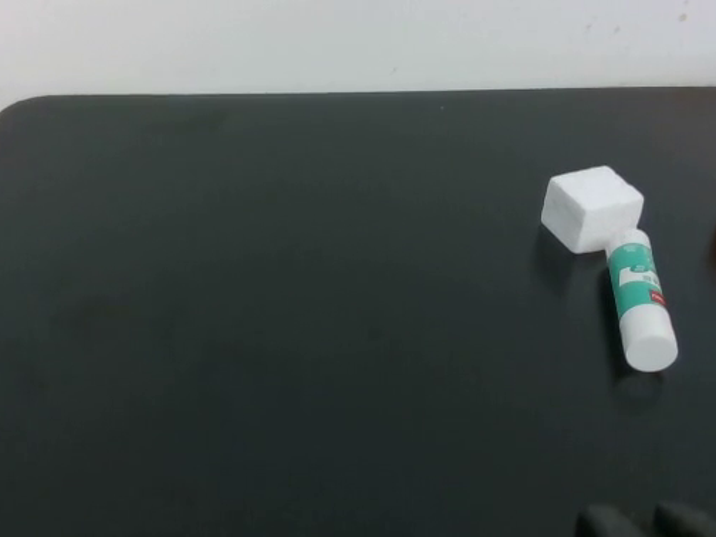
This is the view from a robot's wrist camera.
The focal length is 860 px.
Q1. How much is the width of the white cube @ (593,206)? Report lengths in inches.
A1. Approximately 1.7 inches

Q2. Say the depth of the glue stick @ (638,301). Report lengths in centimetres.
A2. Approximately 38.3 centimetres

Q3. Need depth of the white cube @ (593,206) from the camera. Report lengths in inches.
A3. Approximately 16.9 inches

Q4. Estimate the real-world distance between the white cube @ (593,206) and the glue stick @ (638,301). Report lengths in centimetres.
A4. Approximately 6.9 centimetres

